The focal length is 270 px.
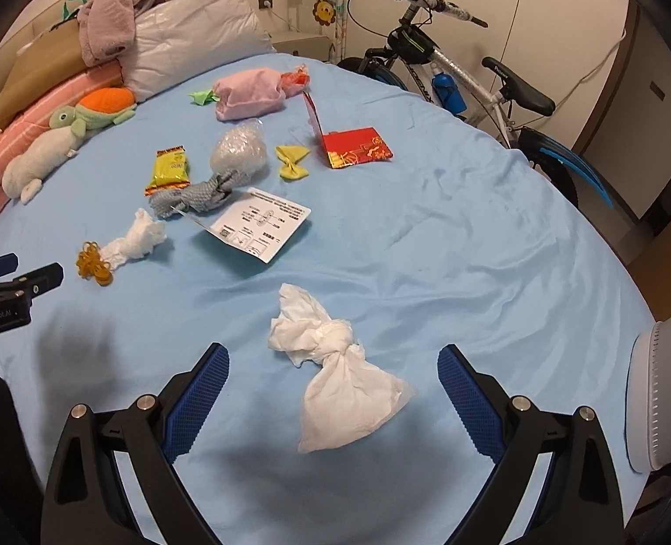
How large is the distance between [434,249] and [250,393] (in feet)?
0.708

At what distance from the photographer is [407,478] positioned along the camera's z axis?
15.2 cm

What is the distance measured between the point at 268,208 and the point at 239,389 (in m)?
0.178

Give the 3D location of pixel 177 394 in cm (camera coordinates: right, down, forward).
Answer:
(-5.3, 4.1, 7.3)

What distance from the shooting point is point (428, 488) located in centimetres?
14.7

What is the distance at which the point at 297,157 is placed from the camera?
0.328 metres

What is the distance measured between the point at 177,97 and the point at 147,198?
407 millimetres

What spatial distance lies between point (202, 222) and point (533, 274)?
38.2 centimetres

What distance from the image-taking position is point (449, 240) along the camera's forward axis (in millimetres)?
270

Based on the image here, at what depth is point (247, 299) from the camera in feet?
0.717

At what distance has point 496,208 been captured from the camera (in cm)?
30.6

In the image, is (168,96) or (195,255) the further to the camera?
(168,96)

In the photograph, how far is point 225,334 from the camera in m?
0.202

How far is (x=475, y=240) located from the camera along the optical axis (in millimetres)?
274

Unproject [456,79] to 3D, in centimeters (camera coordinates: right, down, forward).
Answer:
(38.9, -61.7, 63.6)

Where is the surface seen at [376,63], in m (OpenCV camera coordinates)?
(0.151, -0.764, 0.761)

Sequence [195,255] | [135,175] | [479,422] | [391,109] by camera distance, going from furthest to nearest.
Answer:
[391,109], [135,175], [195,255], [479,422]

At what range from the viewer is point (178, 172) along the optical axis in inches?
11.25

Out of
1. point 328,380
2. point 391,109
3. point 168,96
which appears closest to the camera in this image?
point 328,380

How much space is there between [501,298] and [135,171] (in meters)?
0.524

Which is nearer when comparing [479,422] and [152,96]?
[479,422]

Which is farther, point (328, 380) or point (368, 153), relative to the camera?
point (368, 153)

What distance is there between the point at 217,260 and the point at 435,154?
332 mm
